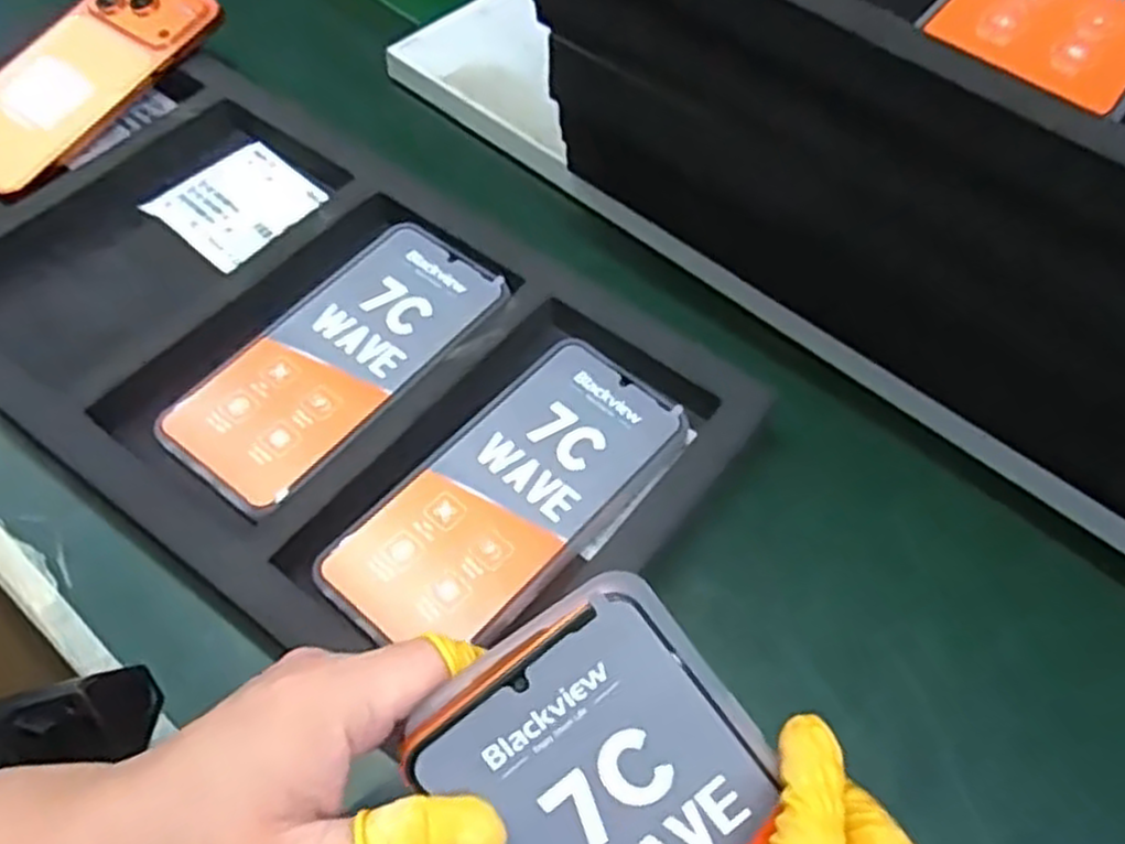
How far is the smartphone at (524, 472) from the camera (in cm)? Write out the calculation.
Edges: (370, 636), (648, 386)
Physical span across the line of sight ≈ 16.2 cm
Span in the image = √((648 - 370)² + (636 - 386)²) = 374 px
Focal length ≈ 850 px
Distance from the camera = focal length × physical span / span in the image = 850 × 16.2 / 374 = 36.8 cm
